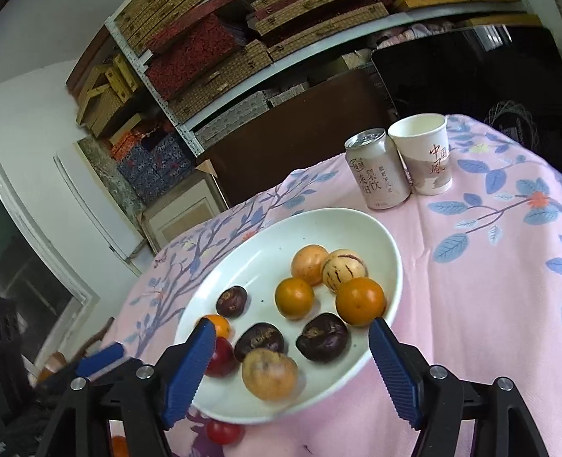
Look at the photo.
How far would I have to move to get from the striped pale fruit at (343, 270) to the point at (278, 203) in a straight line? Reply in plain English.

From the striped pale fruit at (343, 270) to the point at (278, 203) it is 29.1 cm.

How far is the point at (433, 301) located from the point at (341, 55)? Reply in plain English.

The vector from the point at (433, 301) to the point at (341, 55) has a length of 113.0 cm.

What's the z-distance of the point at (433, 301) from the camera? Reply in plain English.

The point at (433, 301) appears at a camera distance of 16.8 cm.

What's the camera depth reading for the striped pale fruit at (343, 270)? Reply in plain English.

The striped pale fruit at (343, 270) sits 20.9 cm from the camera.

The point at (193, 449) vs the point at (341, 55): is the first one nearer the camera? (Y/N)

Y

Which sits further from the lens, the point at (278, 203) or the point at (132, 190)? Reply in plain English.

When the point at (132, 190) and the point at (278, 203) are compared by camera distance, the farther is the point at (132, 190).

